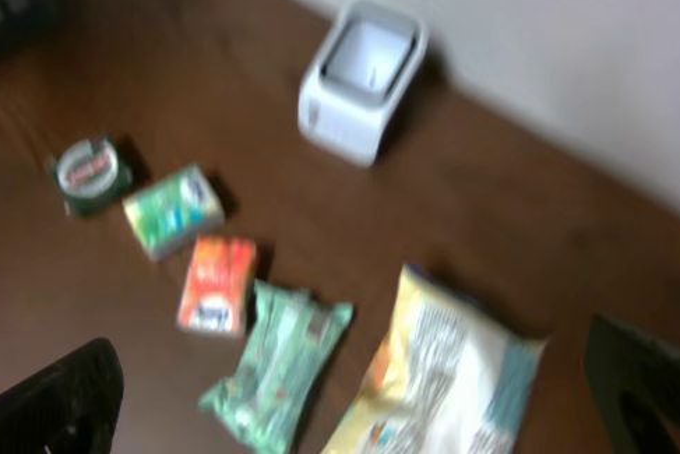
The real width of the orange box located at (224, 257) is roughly 5 centimeters.
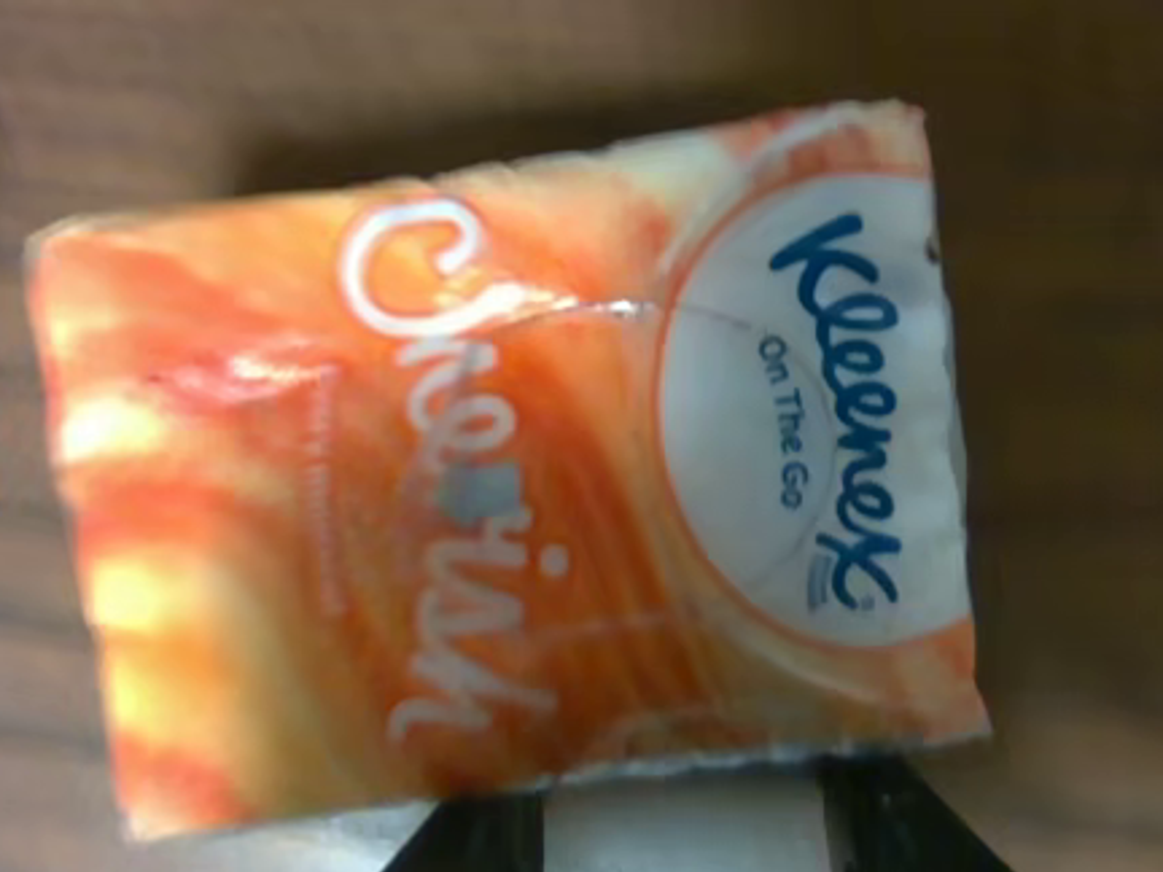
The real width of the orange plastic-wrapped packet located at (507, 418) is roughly 5 centimeters.
